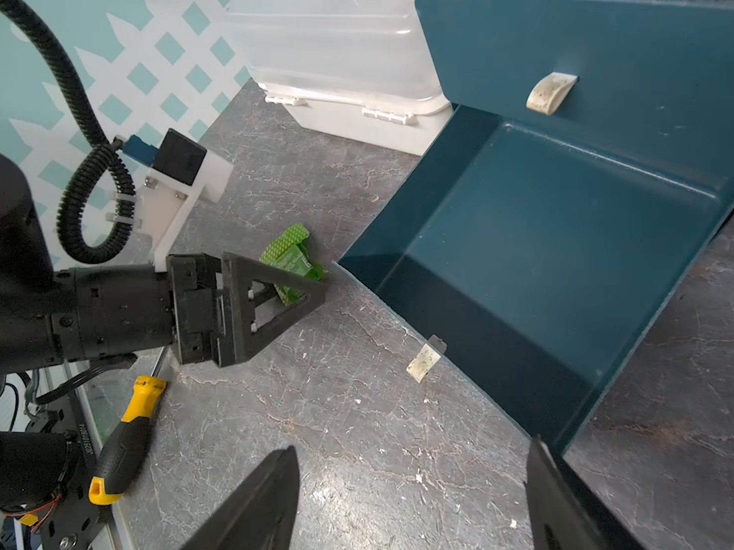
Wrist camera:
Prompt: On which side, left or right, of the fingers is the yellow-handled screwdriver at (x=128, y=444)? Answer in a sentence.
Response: With respect to the fingers, the yellow-handled screwdriver at (x=128, y=444) is located on the left.

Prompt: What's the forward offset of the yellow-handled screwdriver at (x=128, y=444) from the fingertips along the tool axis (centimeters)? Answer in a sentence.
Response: The approach-axis offset between the TCP and the yellow-handled screwdriver at (x=128, y=444) is 15.8 centimeters.

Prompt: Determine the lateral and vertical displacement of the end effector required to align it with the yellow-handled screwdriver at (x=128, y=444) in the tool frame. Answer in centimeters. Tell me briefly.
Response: It's 26.9 centimeters to the left and 18.0 centimeters down.

